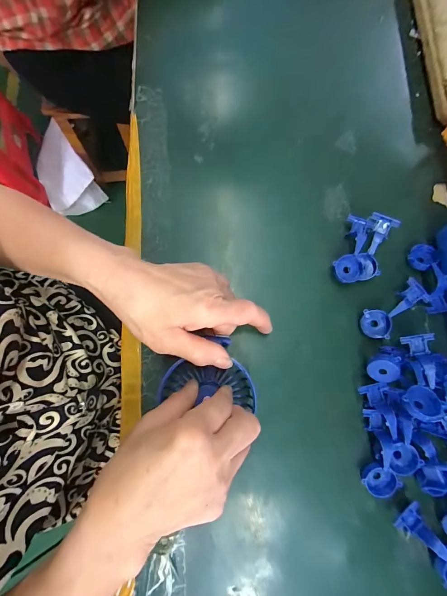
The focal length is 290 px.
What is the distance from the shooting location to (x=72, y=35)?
548mm

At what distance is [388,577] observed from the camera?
26.0 cm

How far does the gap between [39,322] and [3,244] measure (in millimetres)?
96

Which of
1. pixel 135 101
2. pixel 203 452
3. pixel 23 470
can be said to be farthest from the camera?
pixel 135 101

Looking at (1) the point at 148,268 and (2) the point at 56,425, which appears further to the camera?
(2) the point at 56,425

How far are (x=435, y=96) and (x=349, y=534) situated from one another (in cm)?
48.9

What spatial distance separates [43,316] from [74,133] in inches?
30.04

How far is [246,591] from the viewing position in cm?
26.2

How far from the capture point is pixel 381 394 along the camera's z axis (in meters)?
0.288

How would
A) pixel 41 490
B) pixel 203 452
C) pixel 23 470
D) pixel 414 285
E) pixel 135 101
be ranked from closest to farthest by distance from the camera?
pixel 203 452, pixel 23 470, pixel 41 490, pixel 414 285, pixel 135 101

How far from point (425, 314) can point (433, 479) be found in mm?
154

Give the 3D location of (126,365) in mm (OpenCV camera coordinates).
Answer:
(-100, 69, 301)

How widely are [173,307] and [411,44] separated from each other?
1.607ft

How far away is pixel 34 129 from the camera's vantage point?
1032 mm

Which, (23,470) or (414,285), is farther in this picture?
(414,285)

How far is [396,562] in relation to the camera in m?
0.264

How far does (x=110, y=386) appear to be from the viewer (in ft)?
1.226

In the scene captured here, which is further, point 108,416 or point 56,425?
point 108,416

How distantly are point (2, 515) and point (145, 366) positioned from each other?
153 mm

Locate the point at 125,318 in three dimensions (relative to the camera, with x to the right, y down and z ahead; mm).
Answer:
(-80, 17, 241)

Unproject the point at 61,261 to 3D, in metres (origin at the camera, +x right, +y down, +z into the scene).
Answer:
(-0.134, -0.030, 0.243)

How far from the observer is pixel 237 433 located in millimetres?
224

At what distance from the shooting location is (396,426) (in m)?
0.268
